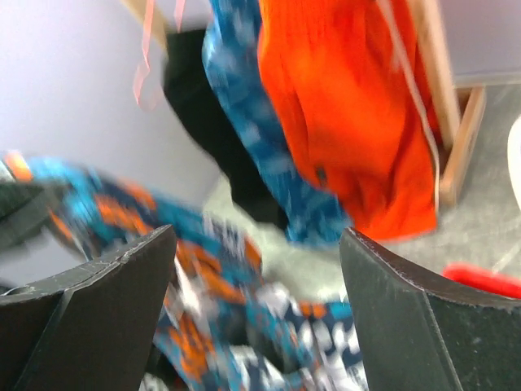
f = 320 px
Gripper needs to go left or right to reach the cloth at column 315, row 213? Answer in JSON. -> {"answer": "right"}
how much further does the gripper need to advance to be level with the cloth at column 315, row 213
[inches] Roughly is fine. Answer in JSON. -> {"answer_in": 10}
